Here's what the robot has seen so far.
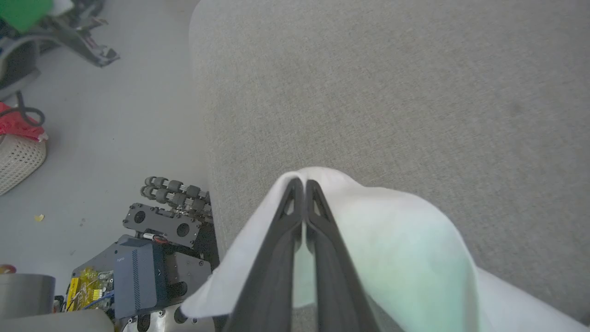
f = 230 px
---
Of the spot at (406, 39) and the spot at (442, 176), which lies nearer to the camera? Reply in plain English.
That would be the spot at (442, 176).
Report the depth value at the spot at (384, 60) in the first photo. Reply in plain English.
Somewhere near 21.6 cm.
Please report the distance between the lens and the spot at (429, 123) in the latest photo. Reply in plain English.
The depth is 18.1 cm.
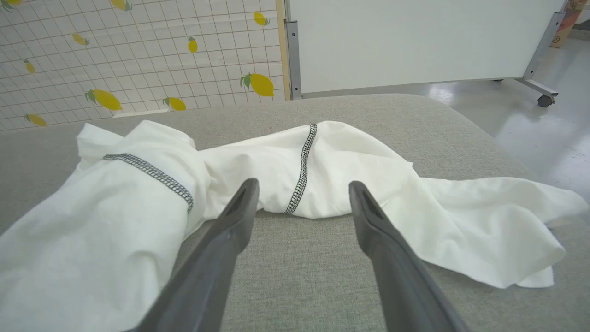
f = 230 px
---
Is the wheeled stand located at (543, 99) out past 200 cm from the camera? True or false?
false
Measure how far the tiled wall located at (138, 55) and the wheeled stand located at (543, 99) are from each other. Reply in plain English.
I'd say 166.4 cm.
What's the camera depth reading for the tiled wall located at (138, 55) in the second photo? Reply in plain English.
Depth: 73.4 cm.
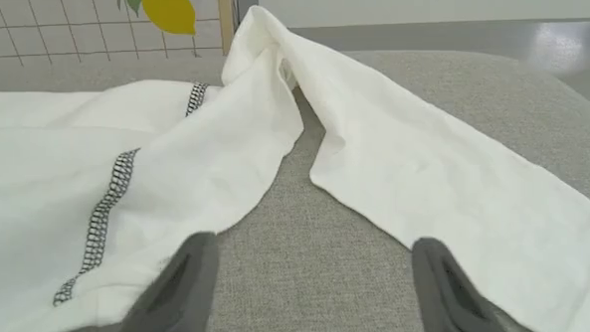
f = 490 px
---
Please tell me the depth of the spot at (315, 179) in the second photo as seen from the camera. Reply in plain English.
Around 20.1 cm.
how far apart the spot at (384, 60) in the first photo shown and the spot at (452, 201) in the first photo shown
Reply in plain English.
I'd say 14.2 cm.
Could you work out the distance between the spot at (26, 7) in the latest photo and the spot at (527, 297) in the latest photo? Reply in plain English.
Estimated: 82.9 cm.
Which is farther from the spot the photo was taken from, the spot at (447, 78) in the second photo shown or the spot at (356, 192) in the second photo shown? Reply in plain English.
That would be the spot at (447, 78) in the second photo shown.
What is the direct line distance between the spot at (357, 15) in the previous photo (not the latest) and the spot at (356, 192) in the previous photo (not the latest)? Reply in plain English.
approx 97.1 cm
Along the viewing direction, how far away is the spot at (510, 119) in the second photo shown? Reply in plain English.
Estimated at 93.0 cm.
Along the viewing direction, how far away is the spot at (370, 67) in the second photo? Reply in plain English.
About 97.9 cm from the camera.
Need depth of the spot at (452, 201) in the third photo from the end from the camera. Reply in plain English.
Looks like 15.6 cm.
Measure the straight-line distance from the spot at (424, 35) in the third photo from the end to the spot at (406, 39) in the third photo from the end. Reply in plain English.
Straight line: 1.8 cm.
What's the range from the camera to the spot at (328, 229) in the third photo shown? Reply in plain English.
Roughly 22.6 cm from the viewpoint.
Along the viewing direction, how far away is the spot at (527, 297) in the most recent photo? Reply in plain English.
The depth is 20.9 cm.
